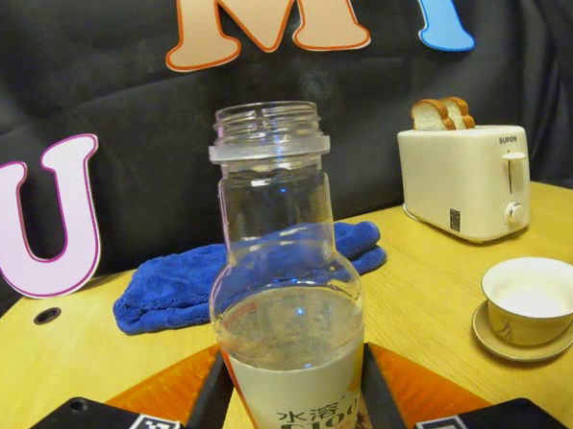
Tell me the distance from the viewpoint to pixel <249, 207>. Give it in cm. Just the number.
9.3

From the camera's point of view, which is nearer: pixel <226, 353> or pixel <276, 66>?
pixel <226, 353>

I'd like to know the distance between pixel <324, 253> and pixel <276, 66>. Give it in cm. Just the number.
43.4

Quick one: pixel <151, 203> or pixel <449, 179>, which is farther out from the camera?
pixel <151, 203>

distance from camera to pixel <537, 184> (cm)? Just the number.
52.0

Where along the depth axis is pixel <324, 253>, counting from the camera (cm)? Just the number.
9.9

